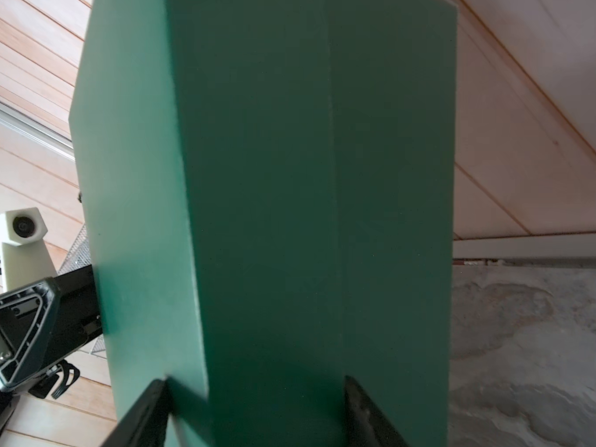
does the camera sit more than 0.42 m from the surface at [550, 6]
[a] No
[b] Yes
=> a
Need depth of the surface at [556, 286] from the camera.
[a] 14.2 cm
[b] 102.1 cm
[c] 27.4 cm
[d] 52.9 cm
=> c
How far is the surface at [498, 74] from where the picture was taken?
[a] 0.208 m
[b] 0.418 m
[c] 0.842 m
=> a
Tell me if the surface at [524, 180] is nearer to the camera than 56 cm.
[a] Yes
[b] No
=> a
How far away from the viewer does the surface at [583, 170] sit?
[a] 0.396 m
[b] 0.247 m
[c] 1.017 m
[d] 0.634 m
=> b
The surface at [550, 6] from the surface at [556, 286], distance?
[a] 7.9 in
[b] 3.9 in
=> a
